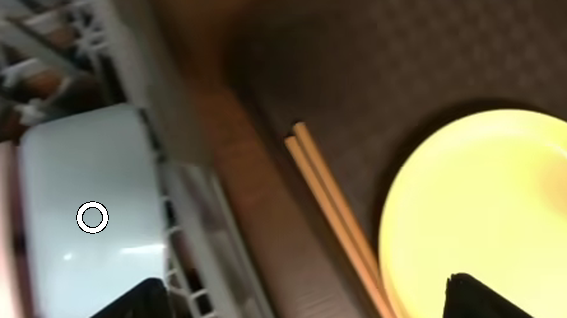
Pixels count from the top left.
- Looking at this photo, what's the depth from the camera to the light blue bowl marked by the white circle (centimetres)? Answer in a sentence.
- I'd estimate 17 cm.
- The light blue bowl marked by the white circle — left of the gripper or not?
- yes
